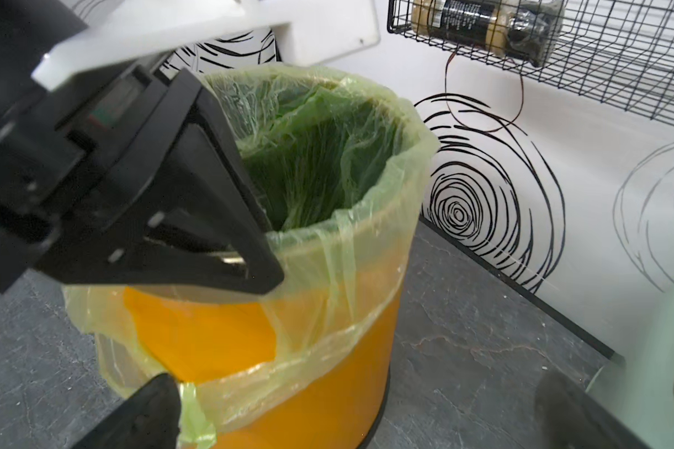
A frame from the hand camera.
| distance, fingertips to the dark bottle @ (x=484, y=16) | 25.1 cm |
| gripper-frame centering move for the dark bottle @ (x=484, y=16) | 8.7 cm to the right, 6.6 cm up |
